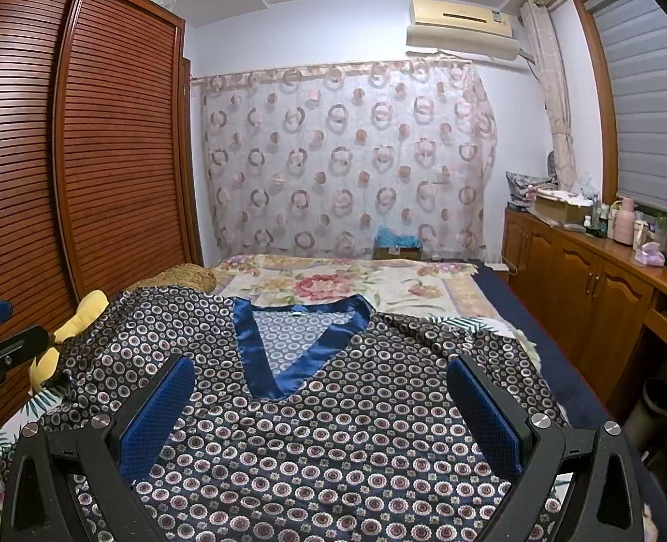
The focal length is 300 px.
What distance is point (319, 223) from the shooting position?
2.230 meters

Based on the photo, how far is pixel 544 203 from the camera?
147.8 centimetres

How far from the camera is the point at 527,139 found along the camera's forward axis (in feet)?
5.940

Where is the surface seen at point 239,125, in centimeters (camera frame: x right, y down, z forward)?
(-71.3, -112.7, 205.1)

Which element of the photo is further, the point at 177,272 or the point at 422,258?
the point at 422,258

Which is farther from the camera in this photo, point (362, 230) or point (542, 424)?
point (362, 230)

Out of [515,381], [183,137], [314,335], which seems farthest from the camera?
[183,137]

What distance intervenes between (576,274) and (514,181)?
96.3 cm

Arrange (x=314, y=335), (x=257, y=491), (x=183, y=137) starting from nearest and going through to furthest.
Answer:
1. (x=257, y=491)
2. (x=314, y=335)
3. (x=183, y=137)

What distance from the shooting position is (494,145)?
6.134 feet

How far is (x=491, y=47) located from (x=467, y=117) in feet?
2.050

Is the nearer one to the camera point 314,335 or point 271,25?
point 314,335

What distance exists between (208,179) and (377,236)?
1.425 m

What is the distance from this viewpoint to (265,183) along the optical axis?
217.6cm

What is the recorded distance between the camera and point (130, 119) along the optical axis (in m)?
0.869

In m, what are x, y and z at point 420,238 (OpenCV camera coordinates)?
(0.650, -0.240, 2.170)

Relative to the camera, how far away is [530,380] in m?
0.302

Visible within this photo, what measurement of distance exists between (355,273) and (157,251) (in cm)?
92.7

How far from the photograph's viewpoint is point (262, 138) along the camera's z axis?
2.068 m

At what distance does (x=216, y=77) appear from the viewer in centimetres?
193.1

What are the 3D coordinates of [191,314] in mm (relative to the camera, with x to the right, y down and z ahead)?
(-221, 68, 430)

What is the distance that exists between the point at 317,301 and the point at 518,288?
151.0cm

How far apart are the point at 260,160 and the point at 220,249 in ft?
2.671
